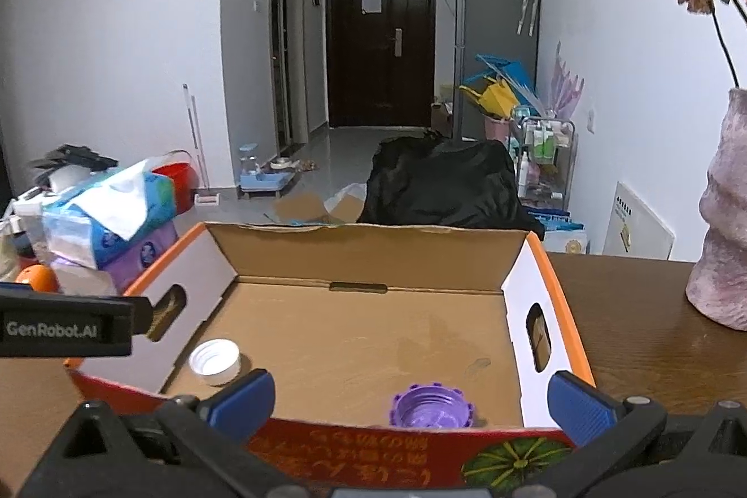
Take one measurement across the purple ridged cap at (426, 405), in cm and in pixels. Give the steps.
Physical span ≈ 5.2 cm
Edges: (392, 405), (473, 405)
Span in the image = 473 - 392 = 81 px
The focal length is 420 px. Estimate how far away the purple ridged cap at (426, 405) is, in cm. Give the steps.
Distance = focal length · physical span / span in the image = 420 · 5.2 / 81 = 27.0 cm
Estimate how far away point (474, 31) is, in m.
2.41
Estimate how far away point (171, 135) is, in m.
2.38
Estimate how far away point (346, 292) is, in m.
0.41
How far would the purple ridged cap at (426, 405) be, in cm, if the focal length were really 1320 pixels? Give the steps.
Distance = focal length · physical span / span in the image = 1320 · 5.2 / 81 = 84.7 cm
